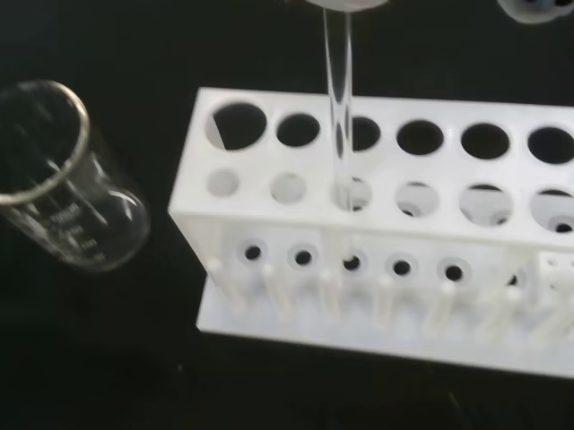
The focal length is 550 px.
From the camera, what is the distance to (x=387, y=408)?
28.2cm

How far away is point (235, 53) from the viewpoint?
1.315 feet

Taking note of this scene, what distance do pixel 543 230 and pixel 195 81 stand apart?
26.1 cm

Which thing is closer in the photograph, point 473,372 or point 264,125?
point 473,372

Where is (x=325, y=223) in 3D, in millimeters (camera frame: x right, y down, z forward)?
(15, 3, 234)

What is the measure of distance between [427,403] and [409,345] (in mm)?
30

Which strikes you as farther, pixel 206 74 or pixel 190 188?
pixel 206 74

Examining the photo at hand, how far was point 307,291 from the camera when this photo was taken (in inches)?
12.15

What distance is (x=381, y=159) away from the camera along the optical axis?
0.247 m

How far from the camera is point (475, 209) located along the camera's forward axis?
0.325m

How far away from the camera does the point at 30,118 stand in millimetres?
288

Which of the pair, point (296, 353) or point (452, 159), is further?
point (296, 353)

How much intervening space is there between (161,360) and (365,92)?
0.217 meters

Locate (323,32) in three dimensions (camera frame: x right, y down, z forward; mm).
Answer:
(24, -134, 402)

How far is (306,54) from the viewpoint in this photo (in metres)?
0.395

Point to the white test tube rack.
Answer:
(377, 225)

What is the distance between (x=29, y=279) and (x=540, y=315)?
291 millimetres

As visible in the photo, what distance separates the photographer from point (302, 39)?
401 millimetres

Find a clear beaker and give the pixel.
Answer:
(63, 179)
